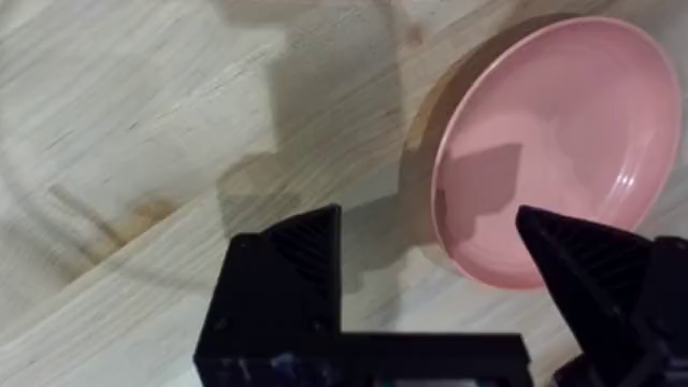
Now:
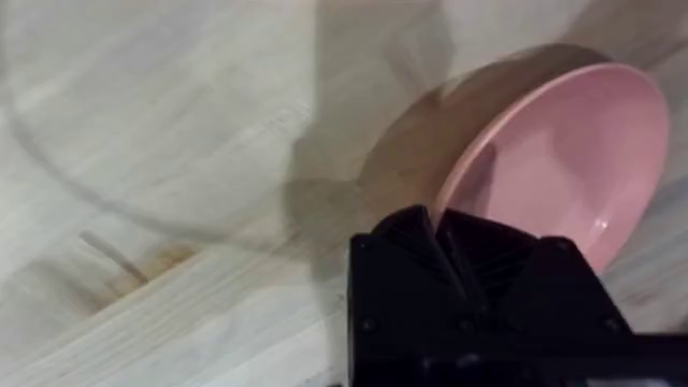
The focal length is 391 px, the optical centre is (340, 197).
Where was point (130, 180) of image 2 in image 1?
[103, 124]
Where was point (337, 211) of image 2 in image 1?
[324, 156]
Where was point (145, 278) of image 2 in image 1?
[123, 240]
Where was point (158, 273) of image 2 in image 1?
[137, 233]
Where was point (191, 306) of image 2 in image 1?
[175, 272]
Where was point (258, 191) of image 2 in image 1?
[241, 135]
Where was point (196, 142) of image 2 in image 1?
[173, 80]
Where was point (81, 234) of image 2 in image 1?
[51, 189]
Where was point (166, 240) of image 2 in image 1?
[144, 193]
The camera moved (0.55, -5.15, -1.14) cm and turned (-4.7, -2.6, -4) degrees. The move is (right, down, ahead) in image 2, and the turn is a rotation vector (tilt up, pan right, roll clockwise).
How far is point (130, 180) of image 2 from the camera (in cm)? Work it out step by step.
Same point in image 1: (103, 124)
Lens distortion: small
Without the rotation = (103, 124) rotated by (4.7, 2.6, 4) degrees = (129, 77)
Disparity in y = 77 - 180 = -103 px
Pixels from centre = 77 - 197 = -120 px
Depth = (focal length × move down - pixels from centre × move ahead) / disparity = (391 × (-5.15) - (-120) × (-1.14)) / (-103) = (-2013.65 - 136.8) / (-103) = -2150.45 / (-103) = 20.9 cm
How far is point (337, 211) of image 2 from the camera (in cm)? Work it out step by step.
Same point in image 1: (324, 156)
Lens distortion: small
Without the rotation = (324, 156) rotated by (4.7, 2.6, 4) degrees = (346, 123)
Disparity in y = 123 - 211 = -88 px
Pixels from centre = 123 - 197 = -74 px
Depth = (focal length × move down - pixels from centre × move ahead) / disparity = (391 × (-5.15) - (-74) × (-1.14)) / (-88) = (-2013.65 - 84.36) / (-88) = -2098.01 / (-88) = 23.8 cm
